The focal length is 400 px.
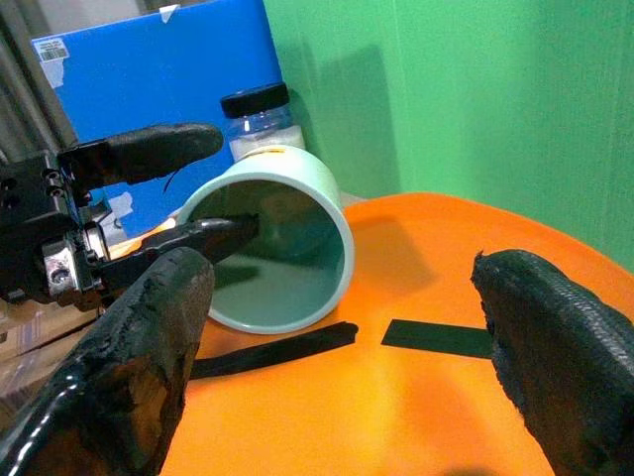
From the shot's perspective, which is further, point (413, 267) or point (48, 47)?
point (48, 47)

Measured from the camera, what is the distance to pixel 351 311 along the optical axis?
0.687 feet

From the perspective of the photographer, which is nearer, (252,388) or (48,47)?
(252,388)

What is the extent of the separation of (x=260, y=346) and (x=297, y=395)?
1.34 inches

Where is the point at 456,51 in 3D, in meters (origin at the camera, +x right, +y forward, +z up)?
(0.108, 0.309, 0.140)

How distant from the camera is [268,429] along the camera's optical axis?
16.7cm

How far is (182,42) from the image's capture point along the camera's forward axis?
1.832 feet

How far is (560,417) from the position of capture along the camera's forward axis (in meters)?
0.068

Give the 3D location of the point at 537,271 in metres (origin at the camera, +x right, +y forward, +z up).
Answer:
(0.045, 0.081, -0.008)

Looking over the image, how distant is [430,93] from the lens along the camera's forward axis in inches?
13.70

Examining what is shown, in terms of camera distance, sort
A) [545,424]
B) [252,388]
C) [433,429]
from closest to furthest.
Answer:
[545,424]
[433,429]
[252,388]

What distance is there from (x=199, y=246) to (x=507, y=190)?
0.248 meters

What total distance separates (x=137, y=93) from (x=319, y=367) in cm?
50.8

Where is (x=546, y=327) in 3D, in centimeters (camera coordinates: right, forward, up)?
(4.1, 7.1, -1.7)

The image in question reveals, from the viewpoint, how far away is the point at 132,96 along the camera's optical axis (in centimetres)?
55.0

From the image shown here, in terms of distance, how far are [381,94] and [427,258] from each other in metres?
0.230

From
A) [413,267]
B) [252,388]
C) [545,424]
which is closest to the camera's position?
[545,424]

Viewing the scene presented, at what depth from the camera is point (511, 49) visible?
272 mm

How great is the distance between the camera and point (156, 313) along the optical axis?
0.072 meters

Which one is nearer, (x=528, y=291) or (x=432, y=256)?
(x=528, y=291)

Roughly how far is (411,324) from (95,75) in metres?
0.539

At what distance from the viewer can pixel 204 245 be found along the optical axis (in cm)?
18.8
